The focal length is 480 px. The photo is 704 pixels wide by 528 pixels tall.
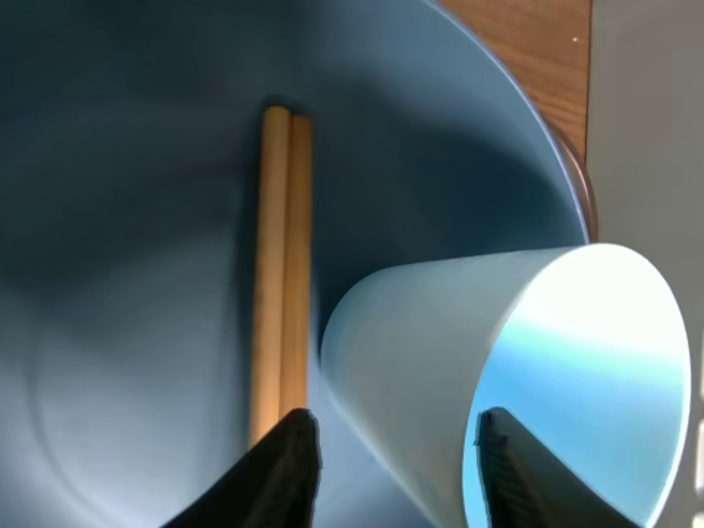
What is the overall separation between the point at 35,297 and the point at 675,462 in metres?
0.158

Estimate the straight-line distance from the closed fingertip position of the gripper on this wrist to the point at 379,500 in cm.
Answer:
8.8

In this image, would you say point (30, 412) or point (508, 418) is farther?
point (30, 412)

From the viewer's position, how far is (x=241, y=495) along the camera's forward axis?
0.209ft

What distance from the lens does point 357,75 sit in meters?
0.129

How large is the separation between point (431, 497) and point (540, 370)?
2.62 inches

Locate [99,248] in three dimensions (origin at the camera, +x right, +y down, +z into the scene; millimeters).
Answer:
(-62, -4, 122)

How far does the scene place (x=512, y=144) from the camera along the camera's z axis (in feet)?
0.463

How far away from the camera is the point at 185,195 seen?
0.130 m

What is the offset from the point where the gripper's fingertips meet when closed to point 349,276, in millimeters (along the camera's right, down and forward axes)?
(-8, -30, 56)

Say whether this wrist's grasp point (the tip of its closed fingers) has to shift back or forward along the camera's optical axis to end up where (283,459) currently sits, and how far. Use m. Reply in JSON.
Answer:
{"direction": "back", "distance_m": 0.020}

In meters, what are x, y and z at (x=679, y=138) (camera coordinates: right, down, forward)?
(0.137, -0.053, 0.187)

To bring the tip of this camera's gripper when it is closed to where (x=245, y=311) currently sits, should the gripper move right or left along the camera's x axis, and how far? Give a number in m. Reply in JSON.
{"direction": "left", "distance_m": 0.037}

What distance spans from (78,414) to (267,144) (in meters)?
0.083

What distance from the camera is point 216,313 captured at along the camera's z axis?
137mm

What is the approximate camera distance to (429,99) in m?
0.133

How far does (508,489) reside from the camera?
0.211ft

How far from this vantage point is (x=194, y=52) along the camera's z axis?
116 millimetres

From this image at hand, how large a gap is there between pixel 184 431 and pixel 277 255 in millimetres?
57

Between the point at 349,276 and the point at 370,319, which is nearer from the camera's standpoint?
the point at 370,319

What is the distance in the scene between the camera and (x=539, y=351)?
0.135m

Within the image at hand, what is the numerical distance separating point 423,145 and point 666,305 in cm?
8.0

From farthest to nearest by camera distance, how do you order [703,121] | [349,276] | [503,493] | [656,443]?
[703,121] → [349,276] → [656,443] → [503,493]

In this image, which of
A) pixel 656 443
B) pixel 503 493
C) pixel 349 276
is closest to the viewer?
pixel 503 493

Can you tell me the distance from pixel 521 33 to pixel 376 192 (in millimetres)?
114

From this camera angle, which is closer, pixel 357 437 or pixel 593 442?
pixel 593 442

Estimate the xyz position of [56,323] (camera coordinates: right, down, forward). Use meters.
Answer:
(-0.070, 0.014, 0.119)
